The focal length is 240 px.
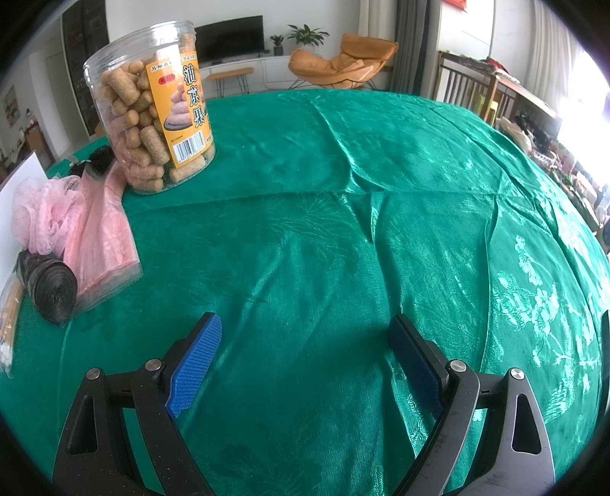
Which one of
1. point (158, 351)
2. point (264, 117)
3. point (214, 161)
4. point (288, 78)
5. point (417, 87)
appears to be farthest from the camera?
point (288, 78)

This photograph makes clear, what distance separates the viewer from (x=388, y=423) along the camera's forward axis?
8.6cm

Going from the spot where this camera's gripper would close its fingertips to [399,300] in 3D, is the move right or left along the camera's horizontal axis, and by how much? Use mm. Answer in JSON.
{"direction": "right", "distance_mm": 55}

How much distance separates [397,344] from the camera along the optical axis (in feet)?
0.325

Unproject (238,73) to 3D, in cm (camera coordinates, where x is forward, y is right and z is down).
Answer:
(183.3, -66.6, -182.7)

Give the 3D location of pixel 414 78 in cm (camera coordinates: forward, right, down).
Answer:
(167.3, 111.8, -174.2)

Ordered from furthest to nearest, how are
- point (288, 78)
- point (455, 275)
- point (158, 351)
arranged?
1. point (288, 78)
2. point (455, 275)
3. point (158, 351)

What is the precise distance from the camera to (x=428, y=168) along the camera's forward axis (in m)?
0.217

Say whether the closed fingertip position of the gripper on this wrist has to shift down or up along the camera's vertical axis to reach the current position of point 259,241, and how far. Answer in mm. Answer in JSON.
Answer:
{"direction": "up", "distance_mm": 44}

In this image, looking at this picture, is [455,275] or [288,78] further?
[288,78]

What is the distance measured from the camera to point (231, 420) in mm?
89

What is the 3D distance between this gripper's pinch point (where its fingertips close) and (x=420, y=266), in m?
0.082

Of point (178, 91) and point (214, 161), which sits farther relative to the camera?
point (214, 161)

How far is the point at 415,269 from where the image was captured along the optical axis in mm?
140

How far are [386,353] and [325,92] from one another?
456mm

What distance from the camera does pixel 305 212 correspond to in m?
0.172

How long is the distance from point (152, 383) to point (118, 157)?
22.5 cm

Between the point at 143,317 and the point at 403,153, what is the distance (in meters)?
0.287

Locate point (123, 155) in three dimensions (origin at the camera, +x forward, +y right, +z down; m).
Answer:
(0.164, -0.174, -0.094)

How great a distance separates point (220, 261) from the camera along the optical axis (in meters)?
0.146

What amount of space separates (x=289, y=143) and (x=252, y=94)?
0.854 ft

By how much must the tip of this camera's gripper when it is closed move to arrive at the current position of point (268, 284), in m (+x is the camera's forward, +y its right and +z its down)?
(0.007, -0.021, -0.018)

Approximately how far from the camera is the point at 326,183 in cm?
19.4

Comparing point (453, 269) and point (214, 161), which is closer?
point (453, 269)

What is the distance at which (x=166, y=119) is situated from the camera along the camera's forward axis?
0.499 feet

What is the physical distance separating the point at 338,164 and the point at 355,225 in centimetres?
8.1

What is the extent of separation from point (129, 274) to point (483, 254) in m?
0.269
